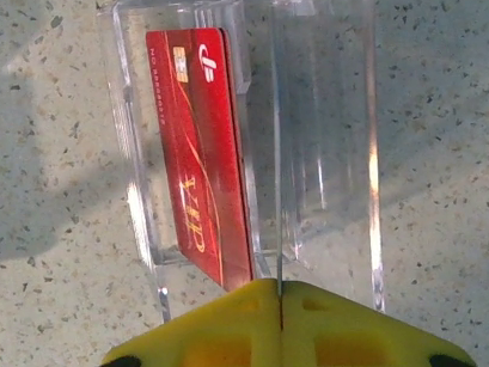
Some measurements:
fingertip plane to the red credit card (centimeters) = 5.8
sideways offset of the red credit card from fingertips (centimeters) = left: 2.4
